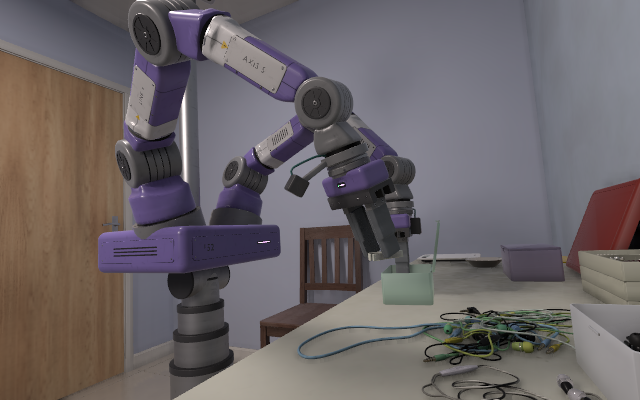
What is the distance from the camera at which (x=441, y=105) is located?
1858mm

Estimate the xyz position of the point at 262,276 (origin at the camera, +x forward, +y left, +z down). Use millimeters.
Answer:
(2321, 402, 534)

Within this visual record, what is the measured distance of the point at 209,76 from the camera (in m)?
2.653

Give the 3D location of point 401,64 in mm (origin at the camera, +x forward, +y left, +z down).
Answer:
(1971, -484, -804)

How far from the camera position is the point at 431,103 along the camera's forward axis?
1883mm

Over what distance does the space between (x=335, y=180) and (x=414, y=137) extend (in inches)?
61.59

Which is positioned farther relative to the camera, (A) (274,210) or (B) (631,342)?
(A) (274,210)

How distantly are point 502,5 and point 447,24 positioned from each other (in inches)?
10.79

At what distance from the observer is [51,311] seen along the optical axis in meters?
1.943

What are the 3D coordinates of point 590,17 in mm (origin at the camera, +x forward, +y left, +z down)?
(839, -683, -461)

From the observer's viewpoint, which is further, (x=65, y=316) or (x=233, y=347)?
(x=233, y=347)

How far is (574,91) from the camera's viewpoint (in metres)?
1.028

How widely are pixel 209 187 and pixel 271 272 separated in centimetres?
84.9

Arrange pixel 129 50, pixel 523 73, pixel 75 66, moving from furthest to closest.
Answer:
pixel 129 50, pixel 75 66, pixel 523 73

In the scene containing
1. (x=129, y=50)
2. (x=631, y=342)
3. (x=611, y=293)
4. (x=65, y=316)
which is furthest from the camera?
(x=129, y=50)

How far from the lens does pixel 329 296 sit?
209.0 cm

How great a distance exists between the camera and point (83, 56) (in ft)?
7.344

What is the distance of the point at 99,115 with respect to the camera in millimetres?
2300

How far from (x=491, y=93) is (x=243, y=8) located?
1.768 meters

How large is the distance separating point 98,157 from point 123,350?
1.340 metres

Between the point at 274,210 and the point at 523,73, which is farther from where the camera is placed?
the point at 274,210

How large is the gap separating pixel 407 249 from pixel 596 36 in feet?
2.324

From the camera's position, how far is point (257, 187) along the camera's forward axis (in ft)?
3.466
